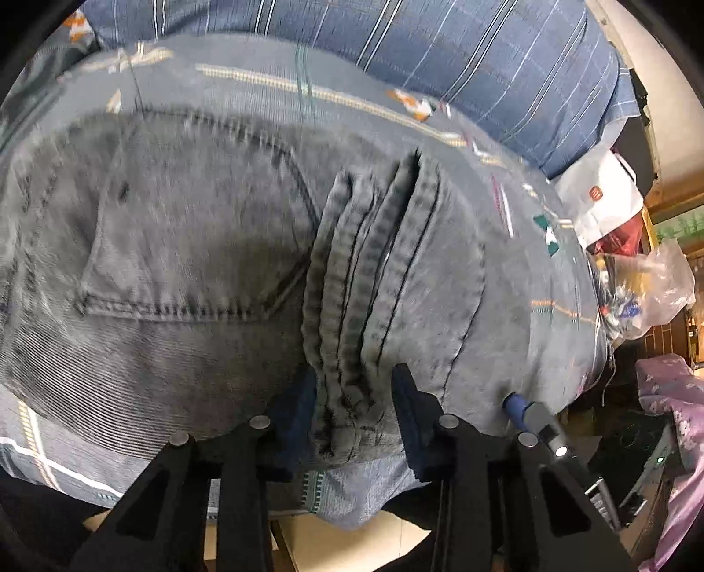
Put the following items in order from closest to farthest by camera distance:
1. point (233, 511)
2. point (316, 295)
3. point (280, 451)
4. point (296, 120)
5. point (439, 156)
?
point (233, 511) → point (280, 451) → point (316, 295) → point (296, 120) → point (439, 156)

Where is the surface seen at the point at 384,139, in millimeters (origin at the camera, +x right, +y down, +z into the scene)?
(31, -159, 234)

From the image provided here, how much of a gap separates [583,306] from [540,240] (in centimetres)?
20.0

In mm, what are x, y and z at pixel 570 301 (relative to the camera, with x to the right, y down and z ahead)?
(357, 3, 338)

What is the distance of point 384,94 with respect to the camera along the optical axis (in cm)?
27.3

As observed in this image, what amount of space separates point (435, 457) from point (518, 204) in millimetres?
374

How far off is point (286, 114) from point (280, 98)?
0.093 ft

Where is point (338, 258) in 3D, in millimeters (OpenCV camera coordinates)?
(-8, -22, 143)

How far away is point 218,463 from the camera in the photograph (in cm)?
6.2

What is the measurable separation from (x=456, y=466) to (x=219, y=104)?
0.285 m

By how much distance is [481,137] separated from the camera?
34.5 cm

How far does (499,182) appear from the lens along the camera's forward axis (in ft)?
1.020

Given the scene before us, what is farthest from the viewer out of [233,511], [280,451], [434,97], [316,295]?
[434,97]

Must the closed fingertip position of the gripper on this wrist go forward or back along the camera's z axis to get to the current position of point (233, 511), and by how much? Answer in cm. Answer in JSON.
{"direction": "back", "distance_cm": 8.7}

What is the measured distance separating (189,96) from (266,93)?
0.249ft

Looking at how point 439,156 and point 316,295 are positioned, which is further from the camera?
point 439,156

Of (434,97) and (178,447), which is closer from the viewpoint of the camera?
(178,447)

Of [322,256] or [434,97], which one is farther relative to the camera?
[434,97]

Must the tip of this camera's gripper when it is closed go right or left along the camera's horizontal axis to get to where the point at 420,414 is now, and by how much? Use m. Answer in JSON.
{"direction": "right", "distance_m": 0.024}

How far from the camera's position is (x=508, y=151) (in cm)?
39.9

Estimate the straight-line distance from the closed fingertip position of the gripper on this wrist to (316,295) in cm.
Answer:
4.3

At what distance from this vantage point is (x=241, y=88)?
0.185 m

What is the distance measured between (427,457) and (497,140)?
0.565 metres

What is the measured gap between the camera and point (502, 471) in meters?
0.062

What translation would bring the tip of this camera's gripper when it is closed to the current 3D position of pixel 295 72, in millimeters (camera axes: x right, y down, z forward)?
(-65, -292, 91)

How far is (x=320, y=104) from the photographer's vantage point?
0.712ft

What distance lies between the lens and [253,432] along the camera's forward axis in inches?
2.91
